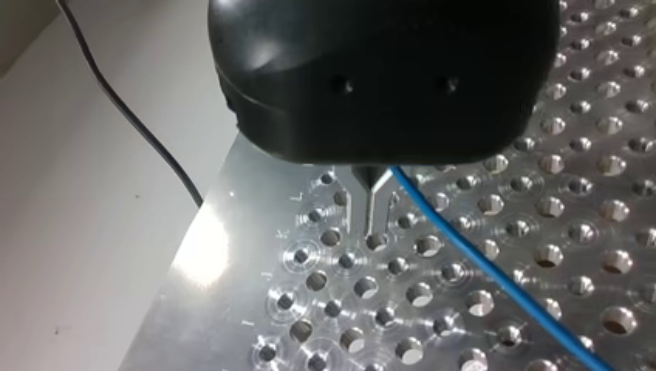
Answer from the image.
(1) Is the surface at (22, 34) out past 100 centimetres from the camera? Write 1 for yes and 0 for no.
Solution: 1
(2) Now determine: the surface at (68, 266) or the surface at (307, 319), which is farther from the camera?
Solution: The surface at (68, 266)
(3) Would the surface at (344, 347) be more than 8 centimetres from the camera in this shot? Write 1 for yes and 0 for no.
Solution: 1
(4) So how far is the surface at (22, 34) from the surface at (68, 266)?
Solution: 124.7 centimetres
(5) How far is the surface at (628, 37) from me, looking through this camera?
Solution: 20.6 centimetres
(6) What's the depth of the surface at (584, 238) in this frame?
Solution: 16.1 centimetres
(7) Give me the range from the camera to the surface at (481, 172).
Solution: 18.8 centimetres
